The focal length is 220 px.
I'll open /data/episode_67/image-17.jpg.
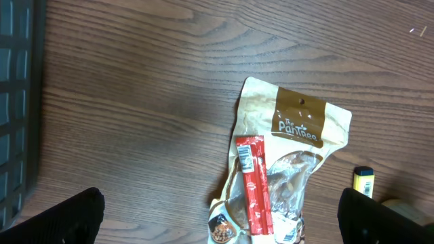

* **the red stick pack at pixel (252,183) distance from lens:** 26.5 cm
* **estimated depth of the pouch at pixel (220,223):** 28.7 cm
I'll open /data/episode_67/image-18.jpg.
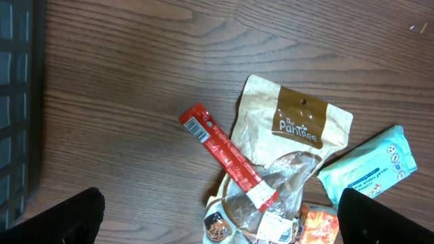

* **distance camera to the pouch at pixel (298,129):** 26.7 cm
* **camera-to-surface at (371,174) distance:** 29.3 cm
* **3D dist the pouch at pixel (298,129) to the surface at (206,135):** 11.2 cm
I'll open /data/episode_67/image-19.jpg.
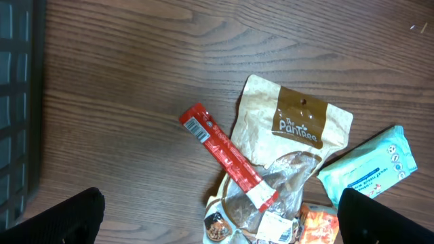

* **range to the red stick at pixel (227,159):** 27.0 cm
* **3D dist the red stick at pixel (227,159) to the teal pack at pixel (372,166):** 19.8 cm
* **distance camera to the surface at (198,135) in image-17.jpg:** 28.1 cm
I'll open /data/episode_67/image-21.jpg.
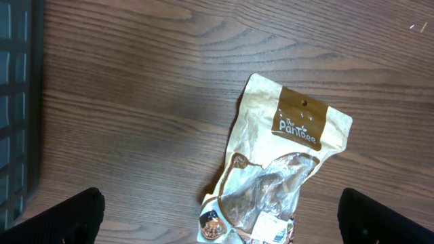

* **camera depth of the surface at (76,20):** 23.9 cm
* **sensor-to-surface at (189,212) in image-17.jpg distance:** 30.5 cm
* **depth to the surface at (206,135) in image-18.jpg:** 27.0 cm
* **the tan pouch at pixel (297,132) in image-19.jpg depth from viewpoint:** 26.6 cm
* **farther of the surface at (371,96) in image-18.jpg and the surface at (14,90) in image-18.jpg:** the surface at (371,96) in image-18.jpg
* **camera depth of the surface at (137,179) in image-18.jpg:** 28.4 cm
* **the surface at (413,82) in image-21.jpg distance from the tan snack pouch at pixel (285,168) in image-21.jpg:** 21.5 cm
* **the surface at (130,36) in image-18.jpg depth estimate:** 24.4 cm
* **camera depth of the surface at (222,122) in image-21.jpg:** 28.2 cm
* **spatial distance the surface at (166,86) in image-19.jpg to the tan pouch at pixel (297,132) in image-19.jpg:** 16.7 cm
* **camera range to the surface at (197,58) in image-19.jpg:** 25.7 cm
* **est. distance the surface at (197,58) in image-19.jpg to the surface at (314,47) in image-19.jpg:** 14.6 cm
